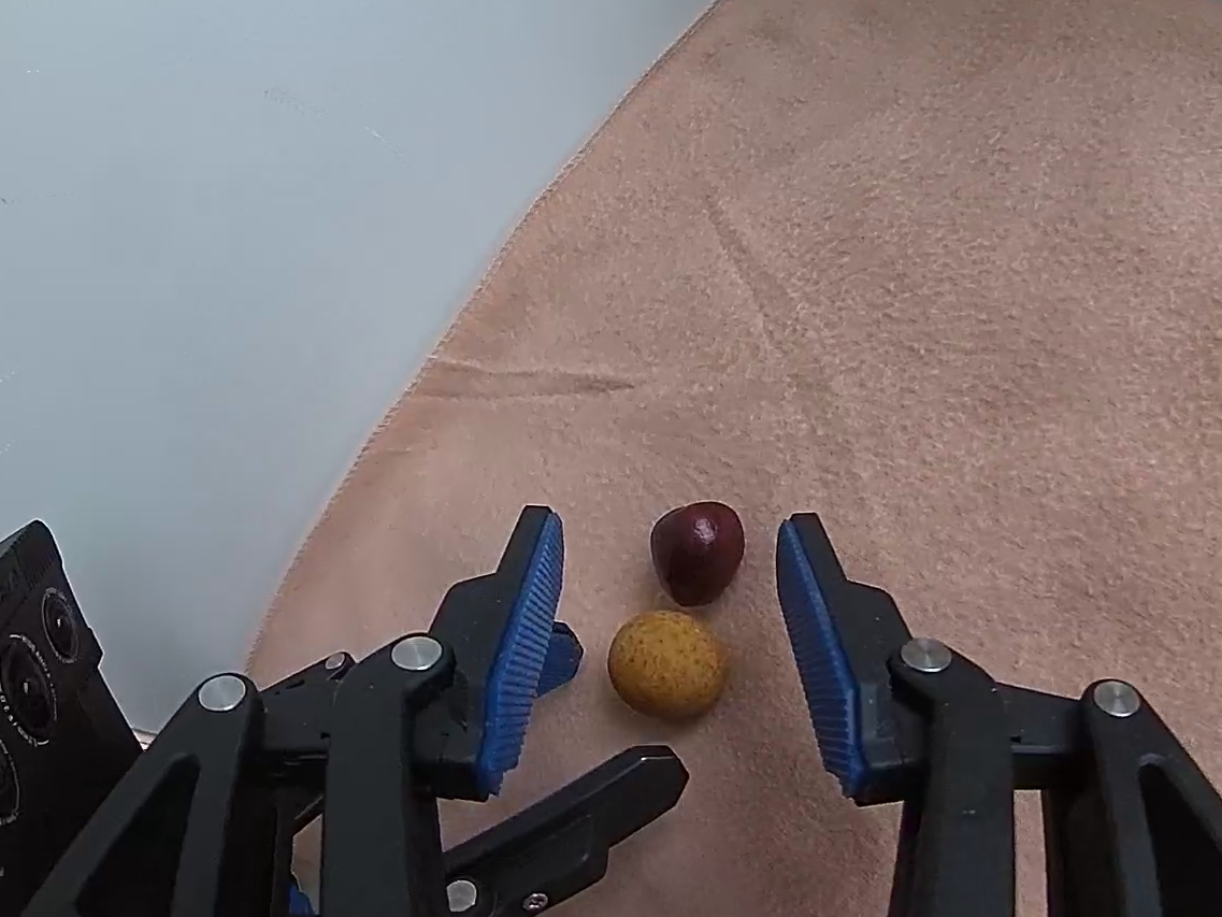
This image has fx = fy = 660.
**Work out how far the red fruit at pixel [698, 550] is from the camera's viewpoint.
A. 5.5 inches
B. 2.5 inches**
A.

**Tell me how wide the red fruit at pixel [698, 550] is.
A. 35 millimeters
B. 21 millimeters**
B.

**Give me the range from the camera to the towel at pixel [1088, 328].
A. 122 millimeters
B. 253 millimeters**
A.

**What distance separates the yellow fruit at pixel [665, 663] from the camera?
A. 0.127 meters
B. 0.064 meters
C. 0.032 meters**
A.

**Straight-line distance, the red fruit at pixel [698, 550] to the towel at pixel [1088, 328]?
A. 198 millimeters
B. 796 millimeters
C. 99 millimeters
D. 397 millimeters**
C.

